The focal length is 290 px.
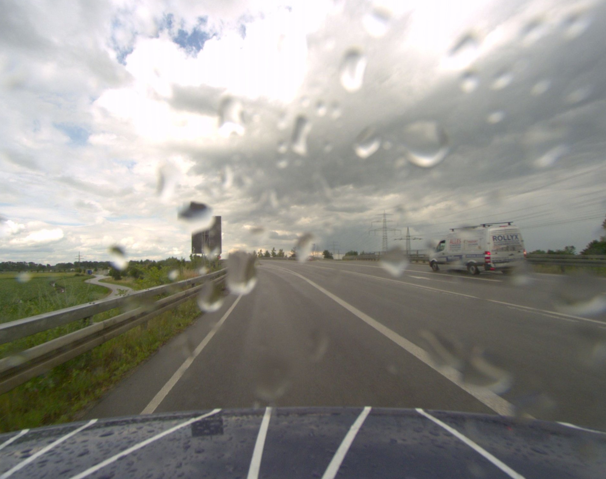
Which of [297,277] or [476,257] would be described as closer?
[476,257]

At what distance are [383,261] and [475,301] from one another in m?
28.2

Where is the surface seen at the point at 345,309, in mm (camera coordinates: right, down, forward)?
(1229, 2108, 8804)

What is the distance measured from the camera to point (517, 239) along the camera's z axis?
14.3 metres

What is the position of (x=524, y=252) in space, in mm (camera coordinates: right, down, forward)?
(9645, 646, 14204)

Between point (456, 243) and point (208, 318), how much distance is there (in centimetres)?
1558

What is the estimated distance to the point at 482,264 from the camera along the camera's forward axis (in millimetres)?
16090

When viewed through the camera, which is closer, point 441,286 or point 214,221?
point 441,286

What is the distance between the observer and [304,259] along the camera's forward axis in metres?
66.2

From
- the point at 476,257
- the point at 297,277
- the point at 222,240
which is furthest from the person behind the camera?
the point at 297,277

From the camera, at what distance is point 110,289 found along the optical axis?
6686cm

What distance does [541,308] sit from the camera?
27.7 feet

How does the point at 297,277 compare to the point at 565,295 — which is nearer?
the point at 565,295

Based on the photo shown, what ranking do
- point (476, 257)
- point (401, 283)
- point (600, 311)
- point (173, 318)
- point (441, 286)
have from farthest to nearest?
point (476, 257), point (401, 283), point (441, 286), point (600, 311), point (173, 318)

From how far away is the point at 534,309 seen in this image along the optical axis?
816cm

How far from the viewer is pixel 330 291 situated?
43.2 ft

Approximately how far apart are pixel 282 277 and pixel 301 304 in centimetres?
1289

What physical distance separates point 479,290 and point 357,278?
7576 mm

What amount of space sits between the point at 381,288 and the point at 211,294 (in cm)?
752

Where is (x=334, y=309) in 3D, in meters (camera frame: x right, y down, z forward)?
(0.88, 2.12, 8.87)

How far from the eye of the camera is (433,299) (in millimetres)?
10212

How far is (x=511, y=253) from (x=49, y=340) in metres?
16.6

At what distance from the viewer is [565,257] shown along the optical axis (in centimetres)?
1639
